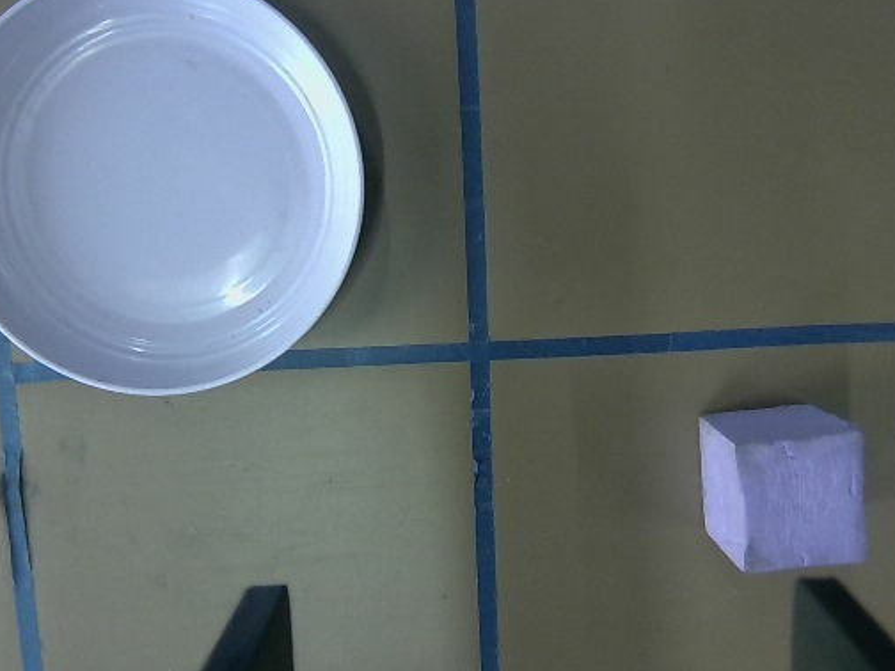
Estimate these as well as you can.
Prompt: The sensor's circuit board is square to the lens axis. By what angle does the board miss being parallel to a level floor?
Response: 9°

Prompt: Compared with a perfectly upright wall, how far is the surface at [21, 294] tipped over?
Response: 50°

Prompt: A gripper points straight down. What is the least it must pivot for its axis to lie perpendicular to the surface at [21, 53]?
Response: 38°

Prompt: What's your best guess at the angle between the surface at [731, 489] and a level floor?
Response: 86°

